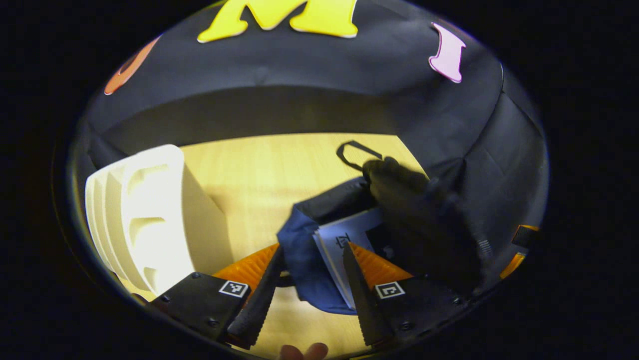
How far is pixel (210, 134) from me, looking through this camera in cm?
=> About 34.8 centimetres.
Need depth of pixel (335, 94) from the camera. [cm]
=> About 34.3 centimetres.
Distance, pixel (335, 94) to pixel (210, 134) in cm?
=> About 35.7 centimetres.
What's the distance to pixel (289, 109) from the camera position in cm?
=> About 35.8 centimetres.
